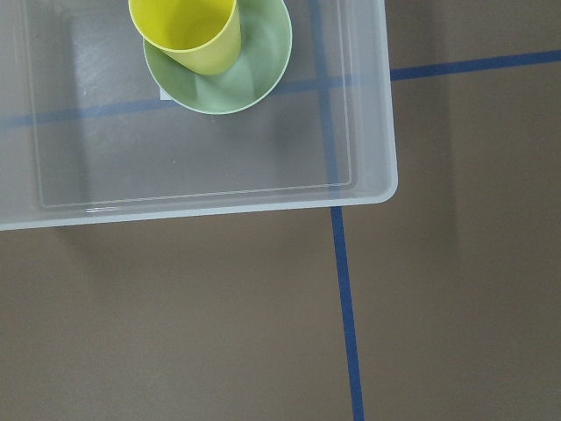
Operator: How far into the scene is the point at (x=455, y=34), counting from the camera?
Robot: 0.361m
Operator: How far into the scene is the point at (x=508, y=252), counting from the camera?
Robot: 0.366m
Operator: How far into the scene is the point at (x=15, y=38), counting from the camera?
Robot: 0.371m
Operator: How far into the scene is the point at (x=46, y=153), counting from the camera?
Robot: 0.379m
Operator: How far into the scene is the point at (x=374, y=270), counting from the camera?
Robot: 0.371m
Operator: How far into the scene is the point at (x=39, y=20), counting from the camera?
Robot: 0.375m
